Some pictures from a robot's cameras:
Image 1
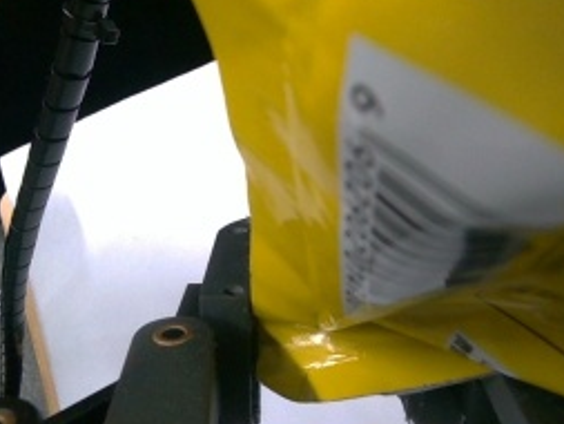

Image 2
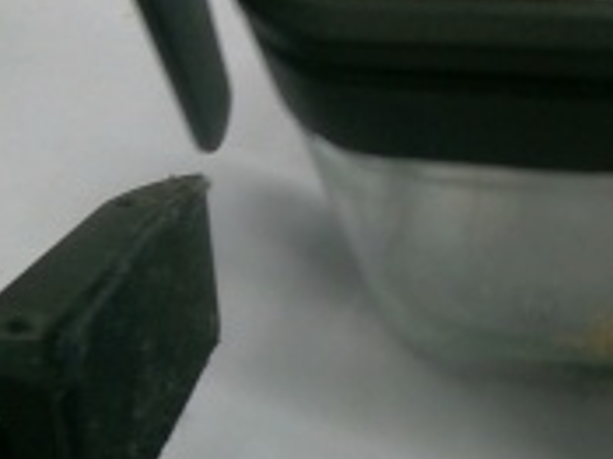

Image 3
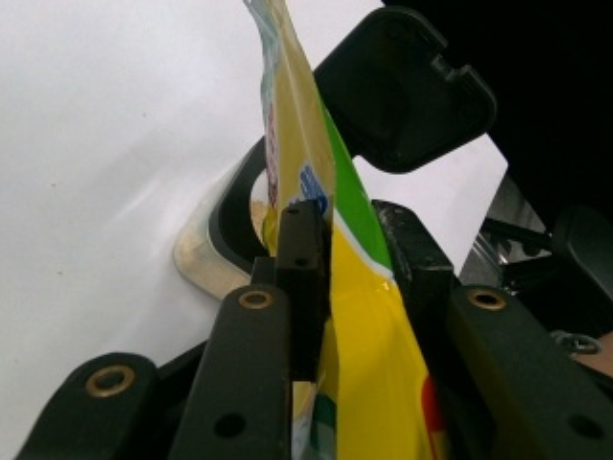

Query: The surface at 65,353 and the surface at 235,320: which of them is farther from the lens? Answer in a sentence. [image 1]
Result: I'd go with the surface at 65,353.
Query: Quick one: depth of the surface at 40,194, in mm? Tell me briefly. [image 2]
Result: 186 millimetres, roughly.
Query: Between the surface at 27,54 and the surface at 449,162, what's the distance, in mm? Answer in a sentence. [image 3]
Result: I get 348 millimetres.
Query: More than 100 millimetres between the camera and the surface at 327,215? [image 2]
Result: Yes.
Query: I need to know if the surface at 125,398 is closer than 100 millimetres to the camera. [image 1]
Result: Yes.
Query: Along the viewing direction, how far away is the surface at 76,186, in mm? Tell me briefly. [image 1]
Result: Around 322 millimetres.
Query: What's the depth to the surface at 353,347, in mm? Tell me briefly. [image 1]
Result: Approximately 75 millimetres.
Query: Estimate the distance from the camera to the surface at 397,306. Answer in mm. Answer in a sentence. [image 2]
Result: It's roughly 139 millimetres from the lens.
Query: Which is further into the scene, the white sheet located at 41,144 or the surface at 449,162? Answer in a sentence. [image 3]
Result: The surface at 449,162 is farther.
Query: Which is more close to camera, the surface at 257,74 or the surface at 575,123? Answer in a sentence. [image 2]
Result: The surface at 575,123 is nearer the lens.
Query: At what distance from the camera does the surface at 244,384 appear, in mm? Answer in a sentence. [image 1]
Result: It's 77 millimetres away.
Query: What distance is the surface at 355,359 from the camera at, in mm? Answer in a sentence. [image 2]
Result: That's 148 millimetres.
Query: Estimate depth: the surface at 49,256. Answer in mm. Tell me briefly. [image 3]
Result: Looks like 215 millimetres.
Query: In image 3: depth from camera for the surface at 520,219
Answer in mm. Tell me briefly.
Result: Around 1417 millimetres.
